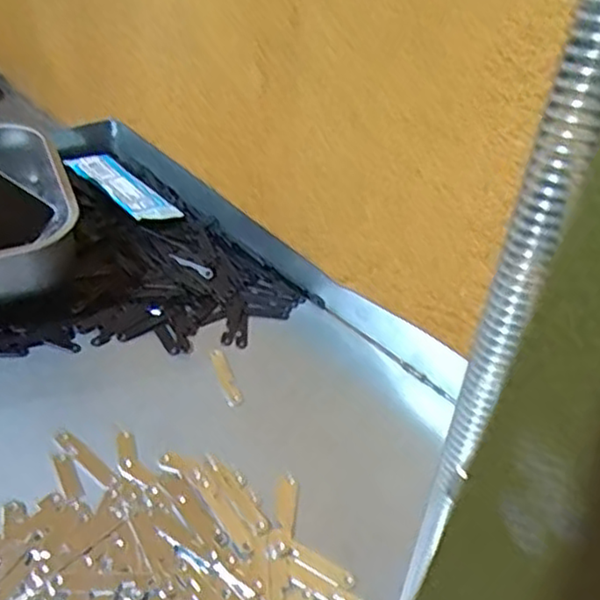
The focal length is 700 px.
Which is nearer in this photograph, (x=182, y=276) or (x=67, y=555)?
(x=67, y=555)

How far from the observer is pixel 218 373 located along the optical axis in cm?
48.3

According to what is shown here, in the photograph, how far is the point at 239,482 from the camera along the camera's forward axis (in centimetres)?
41.1

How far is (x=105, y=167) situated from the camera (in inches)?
25.16

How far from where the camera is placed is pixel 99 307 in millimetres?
513

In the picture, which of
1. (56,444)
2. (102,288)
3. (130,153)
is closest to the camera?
(56,444)

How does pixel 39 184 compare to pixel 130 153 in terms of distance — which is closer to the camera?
pixel 39 184

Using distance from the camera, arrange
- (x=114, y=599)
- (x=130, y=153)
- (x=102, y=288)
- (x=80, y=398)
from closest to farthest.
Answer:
(x=114, y=599), (x=80, y=398), (x=102, y=288), (x=130, y=153)

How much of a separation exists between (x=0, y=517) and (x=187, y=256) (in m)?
0.26

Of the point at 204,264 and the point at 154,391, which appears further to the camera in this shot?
the point at 204,264

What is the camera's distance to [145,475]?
0.41 m

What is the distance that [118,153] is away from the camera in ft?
2.27

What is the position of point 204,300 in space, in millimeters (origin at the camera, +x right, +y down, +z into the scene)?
(-74, 0, 538)

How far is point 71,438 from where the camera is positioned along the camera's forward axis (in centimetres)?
41.9

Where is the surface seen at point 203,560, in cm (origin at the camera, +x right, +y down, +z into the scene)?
(-5.1, 13.8, 36.7)

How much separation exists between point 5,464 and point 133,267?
0.20m

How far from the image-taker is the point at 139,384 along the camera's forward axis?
468 millimetres

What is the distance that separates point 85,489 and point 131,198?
11.03 inches

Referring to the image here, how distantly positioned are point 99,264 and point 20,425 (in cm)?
14.3

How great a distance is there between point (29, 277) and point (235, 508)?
0.22m

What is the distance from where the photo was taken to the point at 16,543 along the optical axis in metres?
0.36

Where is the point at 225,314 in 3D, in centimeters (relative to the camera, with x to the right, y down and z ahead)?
(-5.7, 1.1, 53.0)

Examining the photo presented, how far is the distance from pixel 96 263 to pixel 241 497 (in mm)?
220
